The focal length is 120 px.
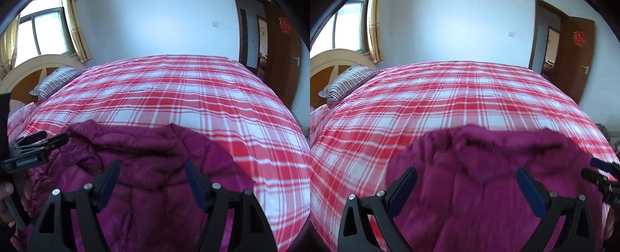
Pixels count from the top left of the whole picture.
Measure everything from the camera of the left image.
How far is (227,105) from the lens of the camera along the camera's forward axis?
0.901ft

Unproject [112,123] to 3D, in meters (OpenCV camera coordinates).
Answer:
(-0.096, -0.023, 0.284)

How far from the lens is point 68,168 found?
17.3 centimetres

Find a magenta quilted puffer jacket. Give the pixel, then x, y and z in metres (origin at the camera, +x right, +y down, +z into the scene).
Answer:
[153,211], at (0.002, 0.097, 0.123)

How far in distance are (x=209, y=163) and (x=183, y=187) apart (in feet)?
0.18

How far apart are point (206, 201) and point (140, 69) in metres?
0.67

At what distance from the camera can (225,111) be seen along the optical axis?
10.11 inches

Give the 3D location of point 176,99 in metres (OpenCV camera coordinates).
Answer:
(0.070, -0.091, 0.317)

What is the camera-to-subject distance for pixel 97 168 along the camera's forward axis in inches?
7.07

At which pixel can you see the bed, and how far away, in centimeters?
[174,93], 34.5 centimeters

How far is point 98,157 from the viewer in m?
0.19

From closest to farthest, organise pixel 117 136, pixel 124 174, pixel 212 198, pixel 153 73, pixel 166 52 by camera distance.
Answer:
pixel 212 198, pixel 124 174, pixel 117 136, pixel 153 73, pixel 166 52

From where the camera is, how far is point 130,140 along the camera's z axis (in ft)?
0.62

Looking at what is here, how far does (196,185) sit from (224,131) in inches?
7.26

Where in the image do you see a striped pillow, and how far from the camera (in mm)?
(56, 81), 785 mm

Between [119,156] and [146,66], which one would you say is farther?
[146,66]

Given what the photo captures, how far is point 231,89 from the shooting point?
1.090 feet

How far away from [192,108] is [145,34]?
185.7 cm

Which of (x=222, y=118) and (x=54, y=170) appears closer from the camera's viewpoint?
(x=54, y=170)

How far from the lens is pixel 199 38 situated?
4.179ft
